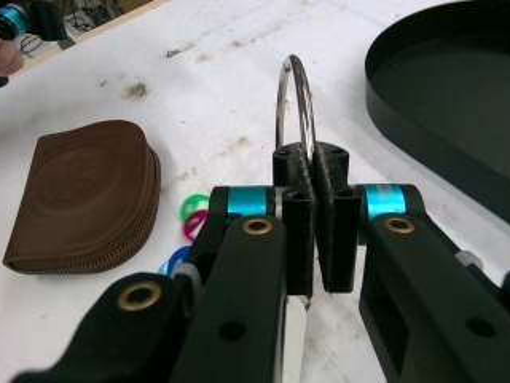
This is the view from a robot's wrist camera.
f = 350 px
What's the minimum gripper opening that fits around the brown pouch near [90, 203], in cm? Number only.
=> 8.7
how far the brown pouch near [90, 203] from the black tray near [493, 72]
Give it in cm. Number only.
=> 29.5
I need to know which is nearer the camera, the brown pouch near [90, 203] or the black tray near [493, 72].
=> brown pouch
